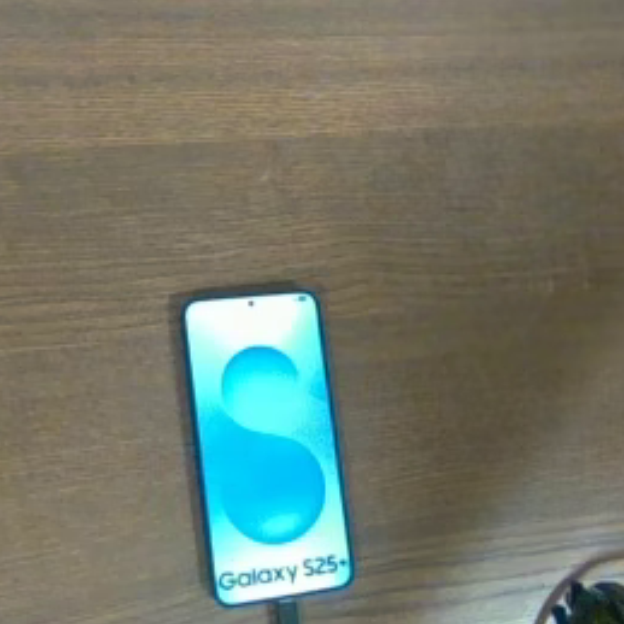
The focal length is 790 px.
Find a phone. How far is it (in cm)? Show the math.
Pixel: (258, 386)
Opposite edges: (248, 294), (285, 595)
Size in the image = √((285 − 248)² + (595 − 294)²) = 303 px
Actual size ≈ 15.7 cm
Distance = focal length × actual size ÷ size in the image = 790 × 15.7 ÷ 303 = 40.9 cm
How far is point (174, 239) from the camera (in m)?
0.422
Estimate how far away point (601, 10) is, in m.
0.507
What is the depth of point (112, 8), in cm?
43.2
